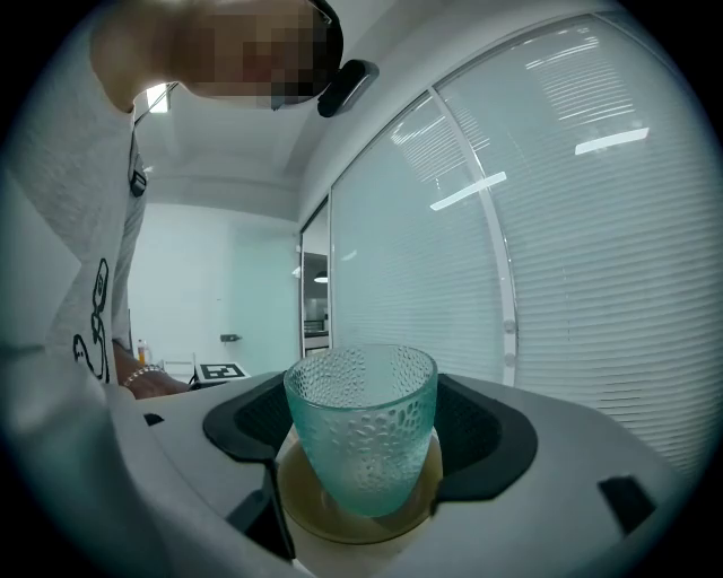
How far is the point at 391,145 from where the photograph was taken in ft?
2.69

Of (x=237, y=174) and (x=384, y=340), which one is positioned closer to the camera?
(x=384, y=340)

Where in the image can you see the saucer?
(296, 496)

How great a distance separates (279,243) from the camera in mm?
1952

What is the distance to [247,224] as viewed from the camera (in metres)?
1.77

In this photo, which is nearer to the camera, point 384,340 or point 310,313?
point 384,340

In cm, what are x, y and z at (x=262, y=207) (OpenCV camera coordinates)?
(-128.3, -105.6, 189.5)

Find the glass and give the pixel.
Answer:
(362, 411)

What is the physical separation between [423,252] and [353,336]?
0.65 m

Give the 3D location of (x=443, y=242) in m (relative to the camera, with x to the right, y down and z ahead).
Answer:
(0.310, -0.178, 0.600)

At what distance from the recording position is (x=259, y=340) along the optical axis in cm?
163.8

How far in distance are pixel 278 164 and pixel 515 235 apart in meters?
2.83

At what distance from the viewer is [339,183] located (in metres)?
1.29

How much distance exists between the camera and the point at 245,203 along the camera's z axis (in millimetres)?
1776

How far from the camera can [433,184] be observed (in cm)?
62.6

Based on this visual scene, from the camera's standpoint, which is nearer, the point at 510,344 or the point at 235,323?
the point at 510,344

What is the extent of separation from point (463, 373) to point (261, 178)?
2.91 meters

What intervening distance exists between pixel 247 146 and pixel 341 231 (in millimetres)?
2209

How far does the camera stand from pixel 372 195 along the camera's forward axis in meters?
0.94
